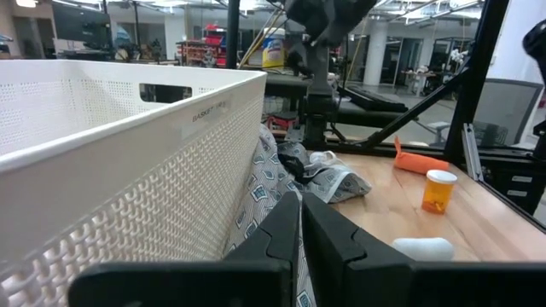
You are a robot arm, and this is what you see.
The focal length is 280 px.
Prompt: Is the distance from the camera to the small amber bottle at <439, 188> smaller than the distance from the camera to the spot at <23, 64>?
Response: nope

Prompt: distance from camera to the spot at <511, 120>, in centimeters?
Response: Somewhere near 235.6 centimeters.

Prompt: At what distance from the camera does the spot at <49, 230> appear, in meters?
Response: It's about 0.062 meters away.

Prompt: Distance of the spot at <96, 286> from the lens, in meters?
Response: Estimated at 0.035 meters.

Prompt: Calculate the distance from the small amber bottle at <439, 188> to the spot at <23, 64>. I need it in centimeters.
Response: It comes to 63.5 centimeters.

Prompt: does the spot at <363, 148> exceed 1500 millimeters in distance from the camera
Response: nope

